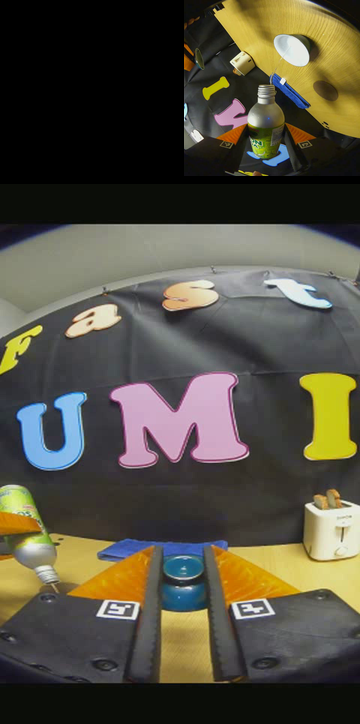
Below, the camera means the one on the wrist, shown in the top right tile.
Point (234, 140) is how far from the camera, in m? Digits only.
0.072

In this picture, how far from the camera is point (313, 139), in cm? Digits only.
6.7

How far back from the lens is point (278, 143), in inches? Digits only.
4.1

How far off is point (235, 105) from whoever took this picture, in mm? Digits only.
491

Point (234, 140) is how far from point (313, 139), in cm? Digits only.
10.2

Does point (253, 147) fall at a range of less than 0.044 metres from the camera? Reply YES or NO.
NO

